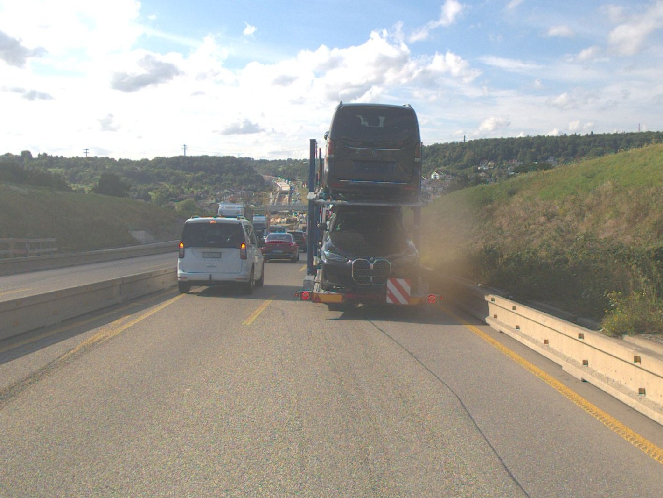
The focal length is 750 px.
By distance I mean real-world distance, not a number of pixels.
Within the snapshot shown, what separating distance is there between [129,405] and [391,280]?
6.85 m

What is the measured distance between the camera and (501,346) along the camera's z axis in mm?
10270

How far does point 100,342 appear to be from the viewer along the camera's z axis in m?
10.5

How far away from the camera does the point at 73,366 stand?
28.7ft

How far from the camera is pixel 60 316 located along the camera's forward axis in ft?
40.5

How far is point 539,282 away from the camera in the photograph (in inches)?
665

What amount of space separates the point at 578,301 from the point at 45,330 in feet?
30.5

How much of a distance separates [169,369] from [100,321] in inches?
189

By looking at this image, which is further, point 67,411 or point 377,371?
point 377,371

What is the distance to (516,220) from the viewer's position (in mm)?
42394

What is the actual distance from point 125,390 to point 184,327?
4811 mm

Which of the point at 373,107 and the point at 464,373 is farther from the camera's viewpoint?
the point at 373,107

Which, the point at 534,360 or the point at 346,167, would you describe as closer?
the point at 534,360

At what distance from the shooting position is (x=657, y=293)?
12433 mm

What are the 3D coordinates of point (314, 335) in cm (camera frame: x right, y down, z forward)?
(-25, 122, 1130)

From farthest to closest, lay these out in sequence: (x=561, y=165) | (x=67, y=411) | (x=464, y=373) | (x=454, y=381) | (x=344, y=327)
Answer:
(x=561, y=165) → (x=344, y=327) → (x=464, y=373) → (x=454, y=381) → (x=67, y=411)

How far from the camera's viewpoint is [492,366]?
8731 mm

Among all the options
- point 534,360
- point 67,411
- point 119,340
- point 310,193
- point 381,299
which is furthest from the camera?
point 310,193

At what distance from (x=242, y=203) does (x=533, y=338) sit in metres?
66.5

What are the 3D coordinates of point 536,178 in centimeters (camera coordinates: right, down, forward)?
(1559, -511, 5682)

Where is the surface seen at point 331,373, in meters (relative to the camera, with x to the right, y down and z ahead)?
(0.00, 1.29, 8.26)

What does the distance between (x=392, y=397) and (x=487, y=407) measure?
904 mm

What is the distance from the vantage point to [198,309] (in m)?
14.9
